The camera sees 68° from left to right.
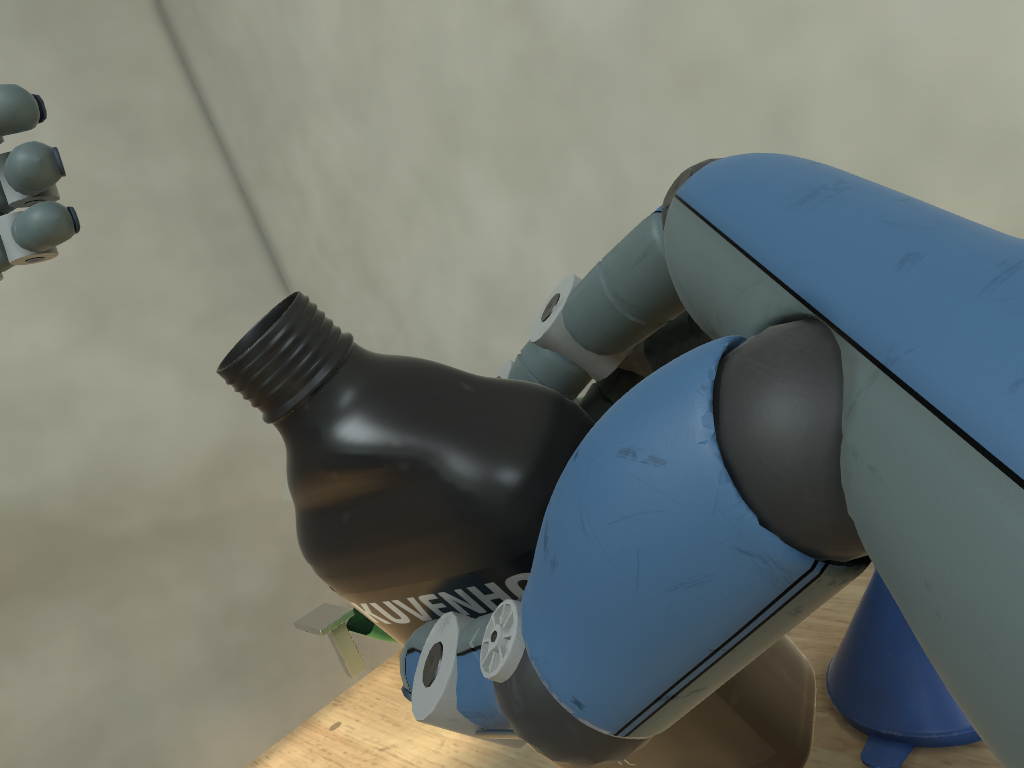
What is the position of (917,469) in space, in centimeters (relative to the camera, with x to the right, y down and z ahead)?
(4.7, 1.0, 8.8)

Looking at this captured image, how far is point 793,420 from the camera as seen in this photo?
0.353 feet

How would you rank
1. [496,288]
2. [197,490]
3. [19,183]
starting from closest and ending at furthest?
[19,183]
[496,288]
[197,490]

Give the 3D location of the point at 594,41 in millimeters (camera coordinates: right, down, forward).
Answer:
(64, -266, 590)

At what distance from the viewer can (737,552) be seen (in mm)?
115

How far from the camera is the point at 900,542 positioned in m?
0.09

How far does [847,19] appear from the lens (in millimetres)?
458

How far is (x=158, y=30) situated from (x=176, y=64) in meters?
0.05

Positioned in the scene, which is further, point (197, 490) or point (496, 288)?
point (197, 490)

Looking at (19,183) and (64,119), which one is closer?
(19,183)

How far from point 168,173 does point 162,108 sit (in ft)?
0.31

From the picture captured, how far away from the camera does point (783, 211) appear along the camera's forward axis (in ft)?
0.46

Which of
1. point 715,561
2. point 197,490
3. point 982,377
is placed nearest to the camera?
point 982,377

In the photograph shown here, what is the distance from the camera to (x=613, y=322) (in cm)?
22.9

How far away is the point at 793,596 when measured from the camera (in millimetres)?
118

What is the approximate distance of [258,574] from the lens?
3.445 ft

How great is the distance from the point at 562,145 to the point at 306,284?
1.821 feet

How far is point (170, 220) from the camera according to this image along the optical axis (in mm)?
1047

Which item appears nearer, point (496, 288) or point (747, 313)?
point (747, 313)

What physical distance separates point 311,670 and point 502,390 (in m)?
0.99

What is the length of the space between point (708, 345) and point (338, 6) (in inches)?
31.58

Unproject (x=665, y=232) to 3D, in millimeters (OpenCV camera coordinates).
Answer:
(37, -37, 183)

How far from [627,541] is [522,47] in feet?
1.98
